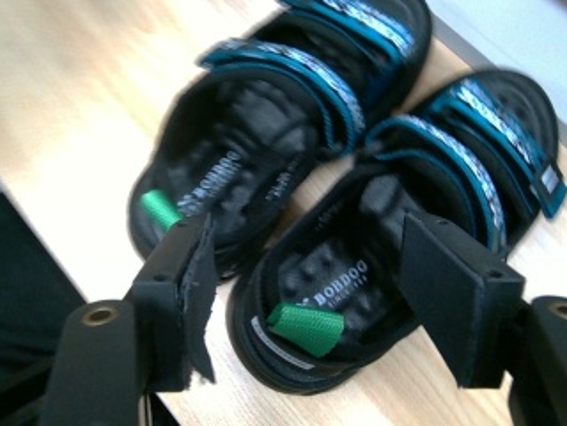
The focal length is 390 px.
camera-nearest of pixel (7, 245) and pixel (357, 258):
pixel (357, 258)
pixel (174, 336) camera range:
7.0 centimeters
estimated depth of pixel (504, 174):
16.3 centimeters
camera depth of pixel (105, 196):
22.0 centimeters
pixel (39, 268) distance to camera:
26.3 centimeters
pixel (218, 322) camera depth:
20.4 centimeters
